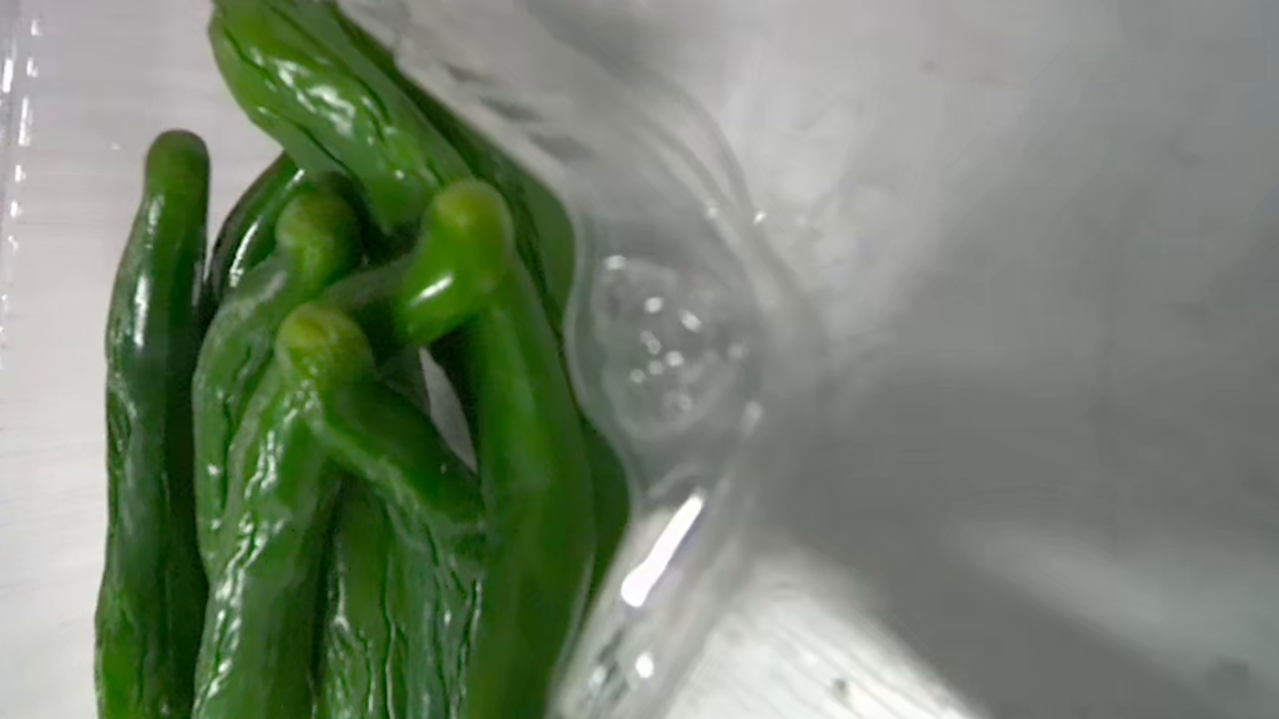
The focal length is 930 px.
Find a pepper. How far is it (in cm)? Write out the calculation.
Position in the image: (263, 587)
Opposite edges: (213, 558), (319, 575)
Apparent span = sqrt((319 - 213)**2 + (575 - 558)**2) = 107 px
True span ~ 1.3 cm
Distance from the camera = focal length * true span / apparent span = 930 * 1.3 / 107 = 11.3 cm
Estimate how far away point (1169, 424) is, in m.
0.088
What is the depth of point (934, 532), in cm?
10.4
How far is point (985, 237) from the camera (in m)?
0.097
